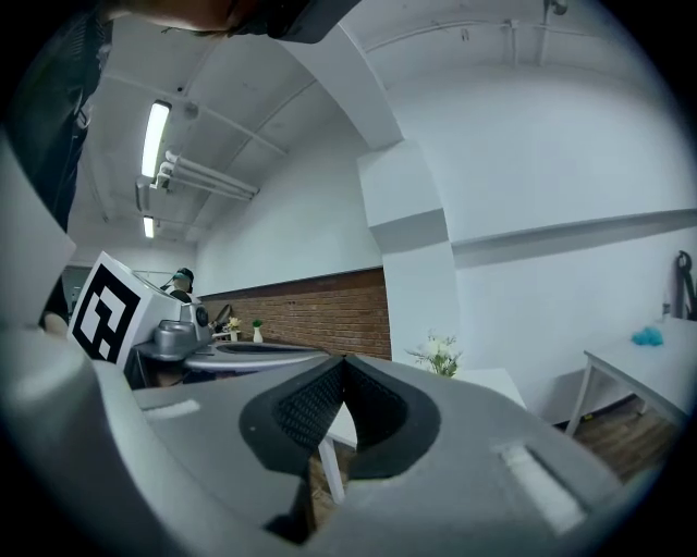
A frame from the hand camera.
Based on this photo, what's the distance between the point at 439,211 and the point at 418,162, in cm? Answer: 28
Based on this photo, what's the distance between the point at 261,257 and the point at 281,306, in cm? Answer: 57
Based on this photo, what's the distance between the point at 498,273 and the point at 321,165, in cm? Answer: 154
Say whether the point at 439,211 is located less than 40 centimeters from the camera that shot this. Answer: no
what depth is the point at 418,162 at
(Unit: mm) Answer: 709
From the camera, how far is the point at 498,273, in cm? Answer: 71
